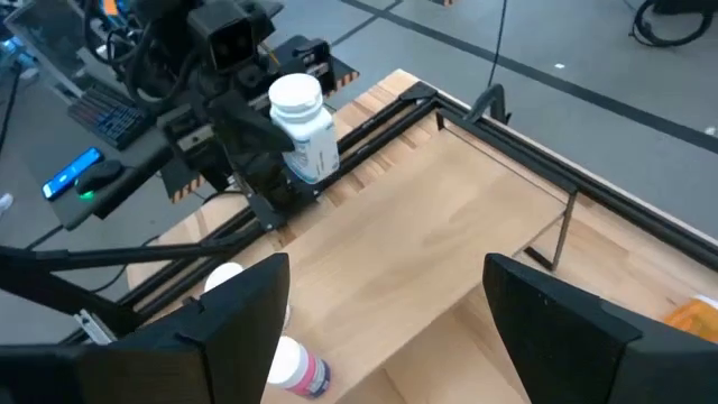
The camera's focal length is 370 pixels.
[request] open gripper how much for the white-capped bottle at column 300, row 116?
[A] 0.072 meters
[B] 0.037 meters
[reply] B
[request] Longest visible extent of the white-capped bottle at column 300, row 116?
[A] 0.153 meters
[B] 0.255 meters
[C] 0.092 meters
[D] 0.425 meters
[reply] C
